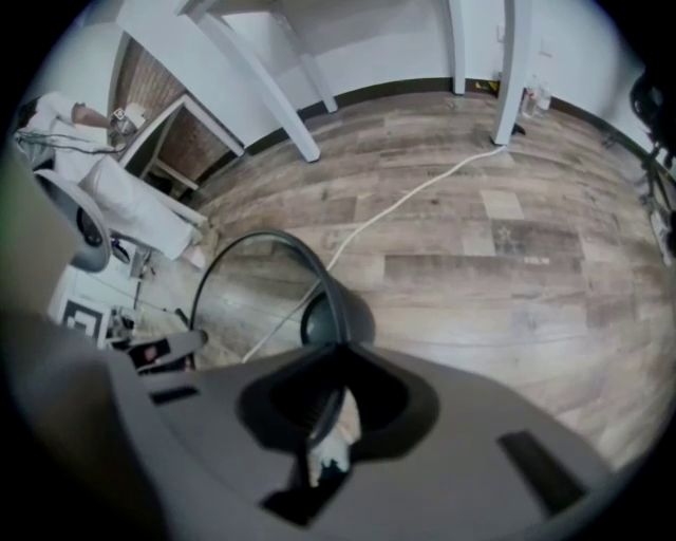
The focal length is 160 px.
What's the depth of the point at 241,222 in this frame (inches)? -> 27.6
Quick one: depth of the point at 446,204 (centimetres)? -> 36.2
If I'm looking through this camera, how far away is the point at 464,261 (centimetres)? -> 31.0
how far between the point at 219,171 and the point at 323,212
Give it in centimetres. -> 166.8
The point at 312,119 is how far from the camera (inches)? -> 32.0
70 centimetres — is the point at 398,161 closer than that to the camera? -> Yes.
